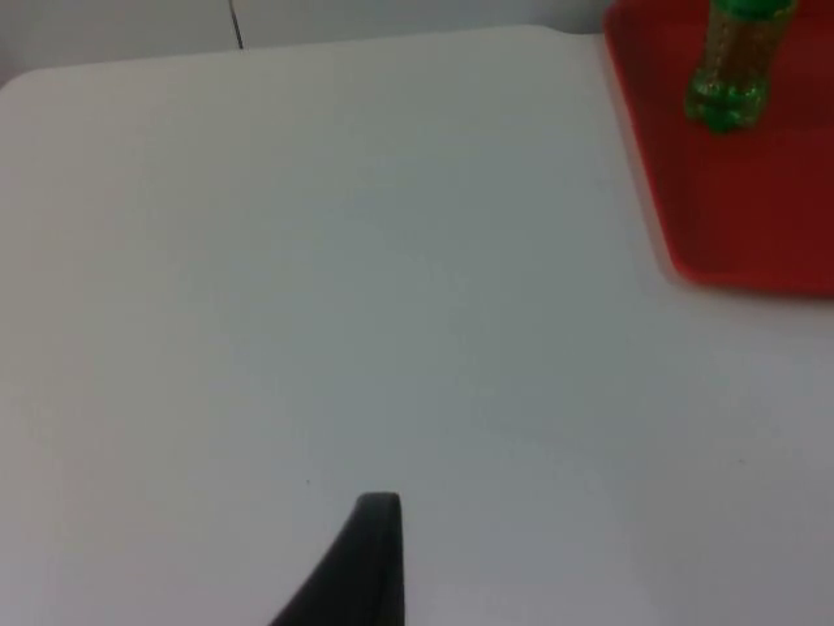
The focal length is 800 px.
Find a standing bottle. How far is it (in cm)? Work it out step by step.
Location: (733, 67)
Edge pixels: (703, 52), (771, 70)
Apparent span = √((771 − 703)² + (70 − 52)²) = 70 px
Actual span ≈ 5.1 cm
Distance = focal length × actual span / apparent span = 800 × 5.1 / 70 = 58.3 cm
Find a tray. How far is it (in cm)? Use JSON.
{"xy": [743, 222], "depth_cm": 56.2}
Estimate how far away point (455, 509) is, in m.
0.428
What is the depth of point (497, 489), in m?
0.435
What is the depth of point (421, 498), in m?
0.433
